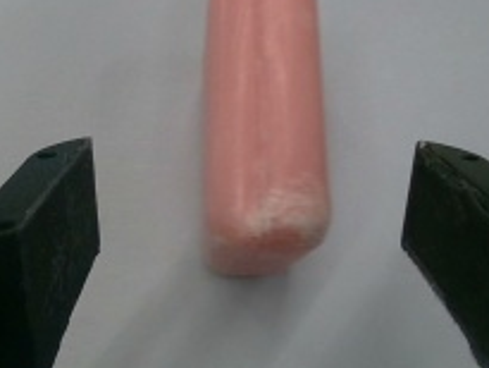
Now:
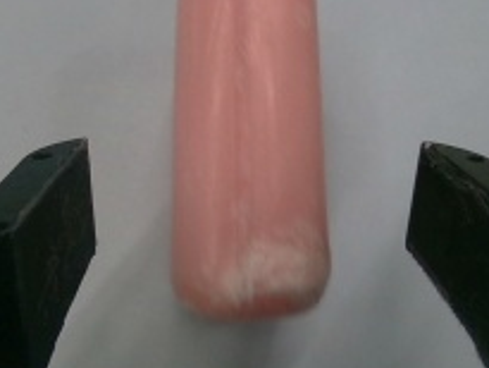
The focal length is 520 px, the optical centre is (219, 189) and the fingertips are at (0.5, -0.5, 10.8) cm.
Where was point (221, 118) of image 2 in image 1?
[244, 96]
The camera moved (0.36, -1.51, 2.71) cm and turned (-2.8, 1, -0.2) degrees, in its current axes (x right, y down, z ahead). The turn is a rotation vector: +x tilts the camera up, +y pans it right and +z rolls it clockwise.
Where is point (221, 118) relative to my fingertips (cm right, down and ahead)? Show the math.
In image 1: (244, 96)
Lens distortion: small
Corrected for the turn = (244, 96) rotated by (2.8, -1, 0.2) degrees = (235, 70)
Shift in y = 70 - 118 = -48 px
Pixels from centre = 70 - 189 = -119 px
Depth = (focal length * move down - pixels from centre * move ahead) / shift = (520 * (-1.51) - (-119) * 2.71) / (-48) = (-785.2 - (-322.49)) / (-48) = -462.71 / (-48) = 9.6 cm
Right of the camera = (x - centre x) * depth / focal length = (221 - 219) * 9.6 / 520 = 0.0 cm
Down from the camera = (y - centre y) * depth / focal length = (118 - 189) * 9.6 / 520 = -1.3 cm
Offset = (right, down, depth) - fingertips = (0.0, -1.3, 9.6) - (0.5, -0.5, 10.8) = (-0.5, -0.8, -1.2) cm
Would the fingertips close on that exact spot? maybe
